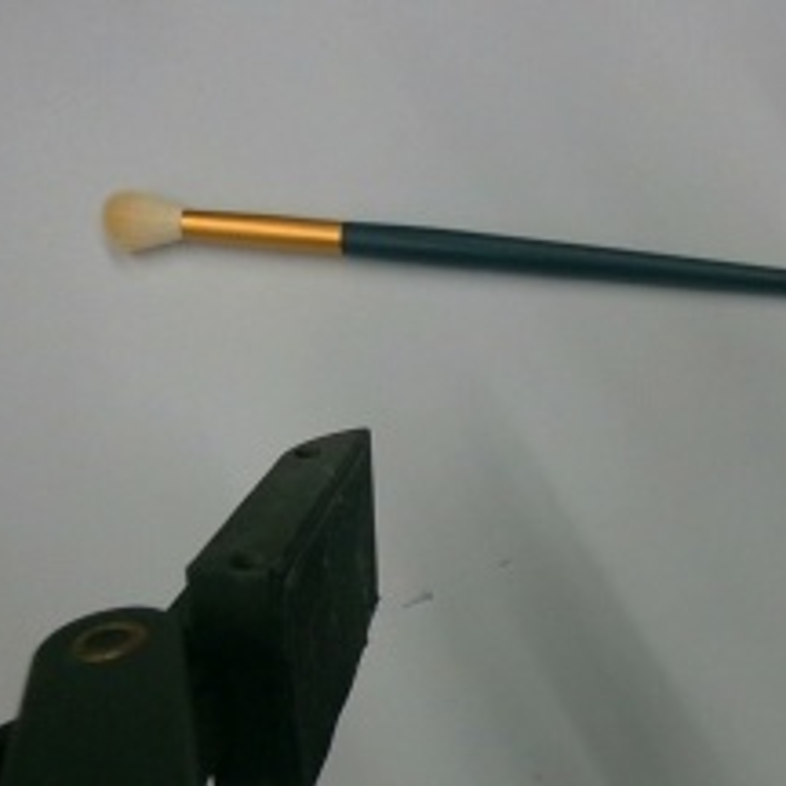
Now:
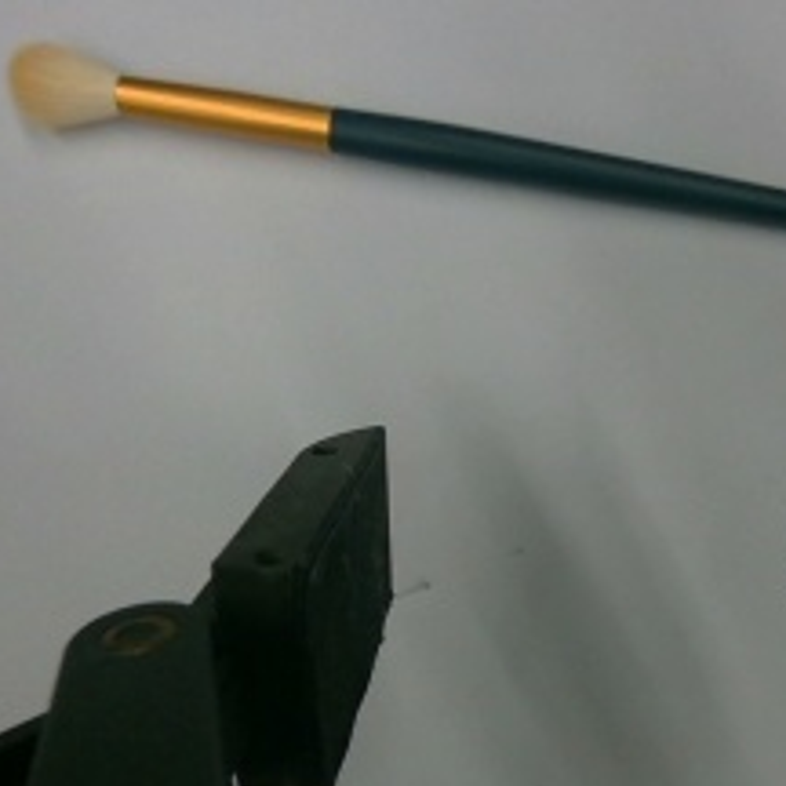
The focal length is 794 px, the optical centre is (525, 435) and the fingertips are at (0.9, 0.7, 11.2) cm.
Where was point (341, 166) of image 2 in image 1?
[351, 266]
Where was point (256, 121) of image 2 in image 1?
[286, 235]
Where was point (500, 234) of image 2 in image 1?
[478, 309]
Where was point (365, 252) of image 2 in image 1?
[371, 329]
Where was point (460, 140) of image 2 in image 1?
[443, 238]
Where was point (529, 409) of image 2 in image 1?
[508, 441]
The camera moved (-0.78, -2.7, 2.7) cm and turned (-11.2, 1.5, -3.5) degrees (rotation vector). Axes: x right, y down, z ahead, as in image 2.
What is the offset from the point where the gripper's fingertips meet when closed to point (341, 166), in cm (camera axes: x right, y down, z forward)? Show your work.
Same point in image 1: (351, 266)
Lens distortion: small
With the camera's turn undone = (351, 266) rotated by (11.2, -1.5, 3.5) degrees = (333, 81)
Disparity in y = 81 − 166 = -85 px
Pixels from centre = 81 − 435 = -354 px
Depth = (focal length × move down − pixels from centre × move ahead) ÷ disparity = (794 × (-2.7) − (-354) × 2.7) ÷ (-85) = (-2143.8 − (-955.8)) ÷ (-85) = -1188 ÷ (-85) = 14.0 cm
Right of the camera = (x − centre x) × depth ÷ focal length = (341 − 525) × 14.0 ÷ 794 = -3.2 cm
Down from the camera = (y − centre y) × depth ÷ focal length = (166 − 435) × 14.0 ÷ 794 = -4.7 cm
From the fingertips = (right, down, depth) − fingertips = (-3.2, -4.7, 14.0) − (0.9, 0.7, 11.2) = (-4.1, -5.4, 2.8) cm
Is that point where the fingertips would close? no
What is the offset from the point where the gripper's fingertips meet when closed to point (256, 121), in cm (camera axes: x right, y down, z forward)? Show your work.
Same point in image 1: (286, 235)
Lens distortion: small
With the camera's turn undone = (286, 235) rotated by (11.2, -1.5, 3.5) degrees = (263, 40)
Disparity in y = 40 − 121 = -81 px
Pixels from centre = 40 − 435 = -395 px
Depth = (focal length × move down − pixels from centre × move ahead) ÷ disparity = (794 × (-2.7) − (-395) × 2.7) ÷ (-81) = (-2143.8 − (-1066.5)) ÷ (-81) = -1077.3 ÷ (-81) = 13.3 cm
Right of the camera = (x − centre x) × depth ÷ focal length = (256 − 525) × 13.3 ÷ 794 = -4.5 cm
Down from the camera = (y − centre y) × depth ÷ focal length = (121 − 435) × 13.3 ÷ 794 = -5.3 cm
From the fingertips = (right, down, depth) − fingertips = (-4.5, -5.3, 13.3) − (0.9, 0.7, 11.2) = (-5.4, -6.0, 2.1) cm
Is that point where the fingertips would close? no
